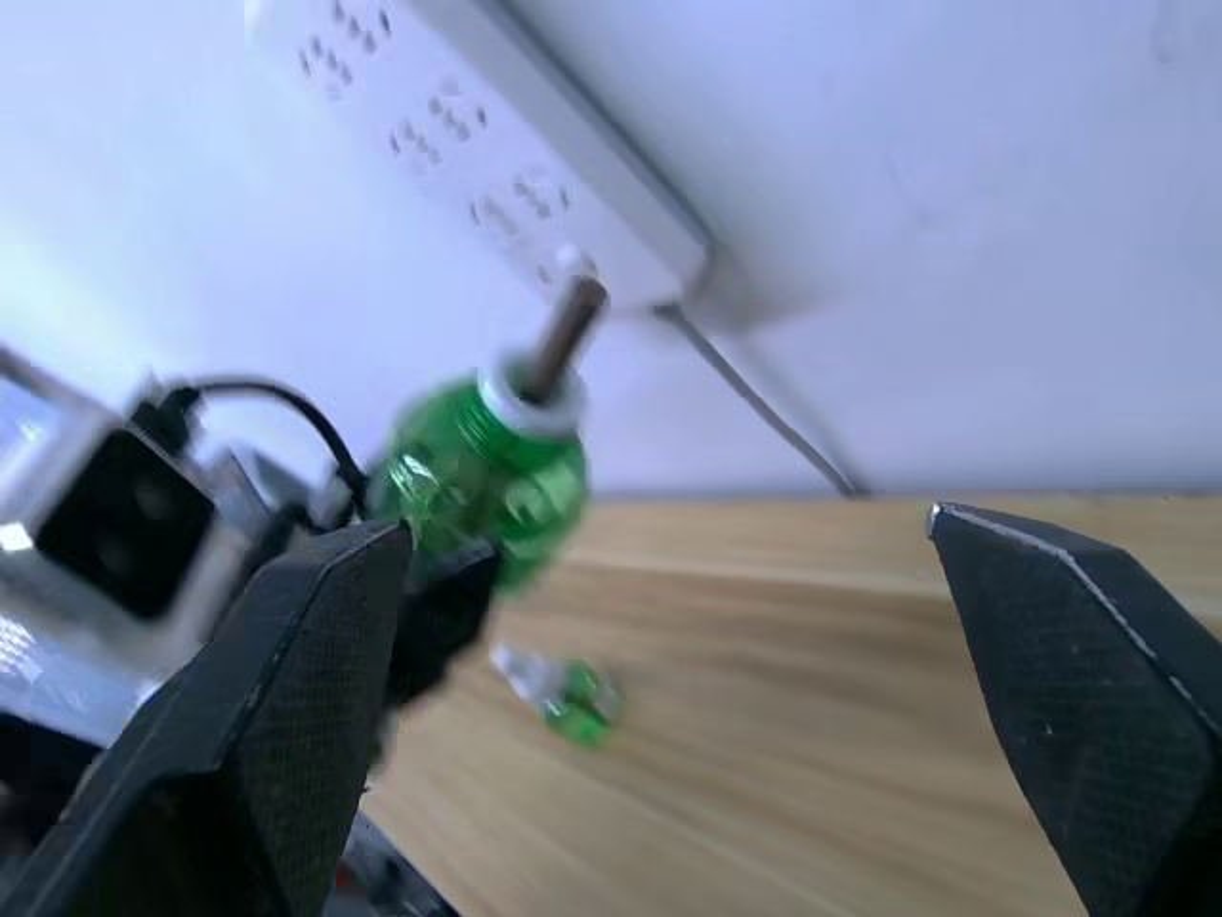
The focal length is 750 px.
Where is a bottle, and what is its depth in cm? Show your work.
Location: (579, 702)
Edge pixels: (538, 710), (571, 661)
Span in pixels = √((571 - 538)² + (710 - 661)²) = 59 px
True span ≈ 3.6 cm
Depth = focal length × true span / span in pixels = 750 × 3.6 / 59 = 45.8 cm
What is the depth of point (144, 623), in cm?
18.0
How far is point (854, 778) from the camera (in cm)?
34.8
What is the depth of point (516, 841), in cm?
48.4
